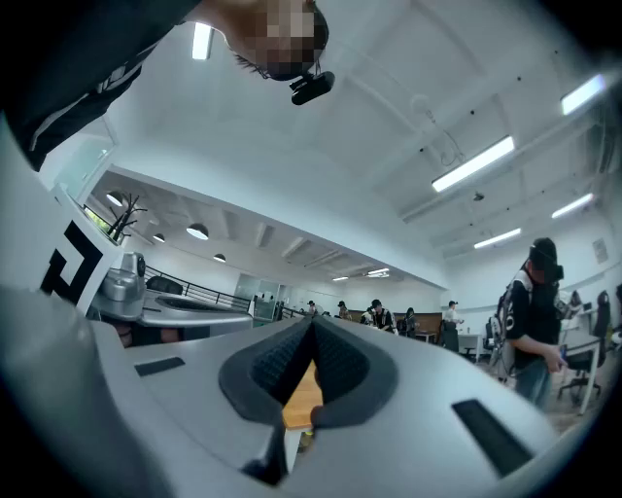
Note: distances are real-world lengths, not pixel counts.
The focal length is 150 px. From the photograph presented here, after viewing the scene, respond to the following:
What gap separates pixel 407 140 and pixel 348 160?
1.028m

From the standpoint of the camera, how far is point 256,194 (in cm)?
165.9

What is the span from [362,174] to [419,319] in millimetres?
4876

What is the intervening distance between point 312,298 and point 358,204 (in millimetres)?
4895

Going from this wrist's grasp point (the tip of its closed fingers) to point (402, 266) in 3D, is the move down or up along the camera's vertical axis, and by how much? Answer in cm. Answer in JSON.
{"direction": "down", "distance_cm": 38.5}

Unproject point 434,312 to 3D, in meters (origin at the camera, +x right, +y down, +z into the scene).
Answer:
(3.885, 2.180, 3.595)

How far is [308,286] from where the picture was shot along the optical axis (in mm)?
6334

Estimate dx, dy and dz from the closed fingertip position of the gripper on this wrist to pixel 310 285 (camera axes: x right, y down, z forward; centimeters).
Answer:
(-11.7, 178.3, 626.4)

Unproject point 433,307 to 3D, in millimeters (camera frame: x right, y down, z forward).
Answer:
(3892, 2045, 3682)

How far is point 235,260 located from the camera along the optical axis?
5.673 meters

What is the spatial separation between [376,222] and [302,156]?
1745 mm

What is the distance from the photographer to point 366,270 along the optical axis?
18.606 feet

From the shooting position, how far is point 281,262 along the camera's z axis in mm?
6493

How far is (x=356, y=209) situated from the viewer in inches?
94.25

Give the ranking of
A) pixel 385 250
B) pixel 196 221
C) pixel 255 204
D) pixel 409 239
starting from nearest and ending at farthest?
pixel 255 204 → pixel 385 250 → pixel 409 239 → pixel 196 221

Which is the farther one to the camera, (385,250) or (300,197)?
(385,250)

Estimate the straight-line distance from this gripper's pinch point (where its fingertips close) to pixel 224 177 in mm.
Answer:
1980

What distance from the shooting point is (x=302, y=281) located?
6579 millimetres

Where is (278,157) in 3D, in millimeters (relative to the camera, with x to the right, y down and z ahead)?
(-521, -1309, 1957)

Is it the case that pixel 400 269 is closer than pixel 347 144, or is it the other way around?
pixel 347 144

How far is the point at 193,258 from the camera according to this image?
5.073m

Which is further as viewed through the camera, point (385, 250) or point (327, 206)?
point (385, 250)

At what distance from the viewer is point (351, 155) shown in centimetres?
222.8

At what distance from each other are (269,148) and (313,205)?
1131mm

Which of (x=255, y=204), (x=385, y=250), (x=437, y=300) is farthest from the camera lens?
(x=437, y=300)

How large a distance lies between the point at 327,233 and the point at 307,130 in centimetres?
168.7

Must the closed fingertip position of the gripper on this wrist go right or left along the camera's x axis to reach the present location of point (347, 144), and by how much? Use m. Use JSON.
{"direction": "right", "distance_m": 0.564}
